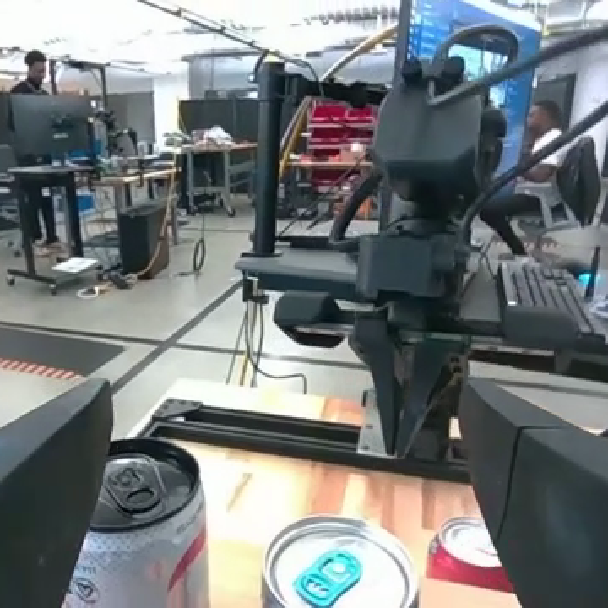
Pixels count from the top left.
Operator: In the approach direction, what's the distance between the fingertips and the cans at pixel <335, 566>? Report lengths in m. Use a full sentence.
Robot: Depth-wise, along the approach, the cans at pixel <335, 566> lie in front of the fingers by 0.047 m.
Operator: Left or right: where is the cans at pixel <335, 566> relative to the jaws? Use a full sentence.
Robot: The side of the gripper that the cans at pixel <335, 566> is on is the right.
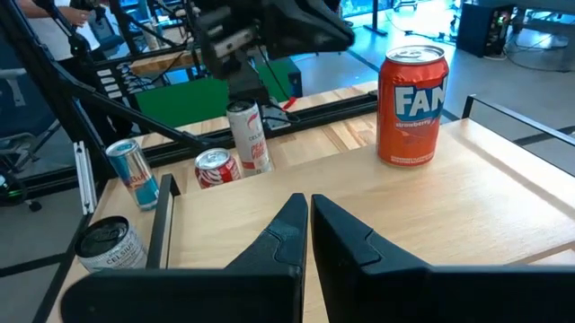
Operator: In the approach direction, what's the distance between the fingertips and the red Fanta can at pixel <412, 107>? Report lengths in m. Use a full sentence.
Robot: Depth-wise, along the approach, the red Fanta can at pixel <412, 107> lies in front of the fingers by 0.185 m.
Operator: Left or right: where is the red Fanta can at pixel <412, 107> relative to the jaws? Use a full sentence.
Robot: The side of the gripper that the red Fanta can at pixel <412, 107> is on is the right.
